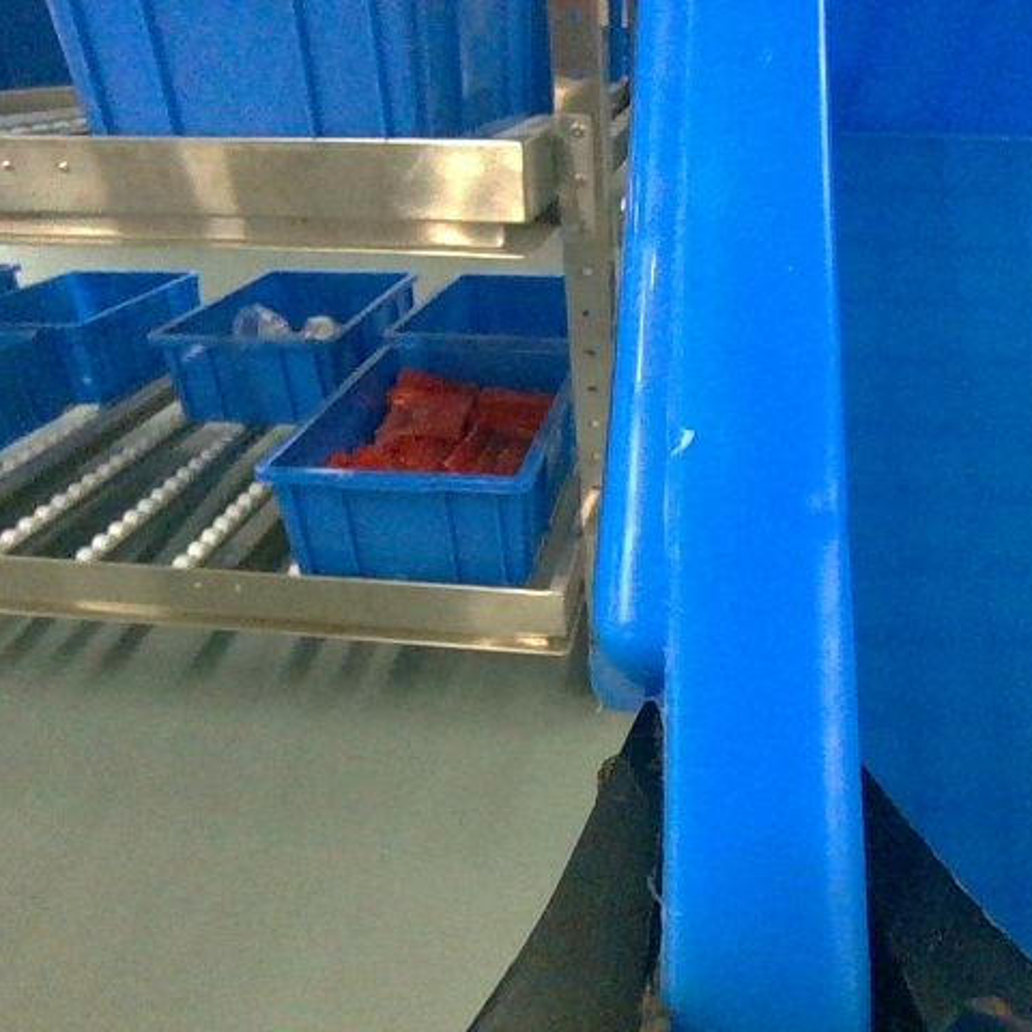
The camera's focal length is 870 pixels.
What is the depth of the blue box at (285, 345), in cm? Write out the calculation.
True size ≈ 53.5 cm
Opposite edges: (182, 399), (413, 281)
Size in the image = √((413 - 182)² + (399 - 281)²) = 259 px
Distance from the camera = focal length × true size / size in the image = 870 × 53.5 / 259 = 179.7 cm
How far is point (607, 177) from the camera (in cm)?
89.6
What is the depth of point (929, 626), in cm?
23.1
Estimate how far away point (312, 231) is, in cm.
83.8
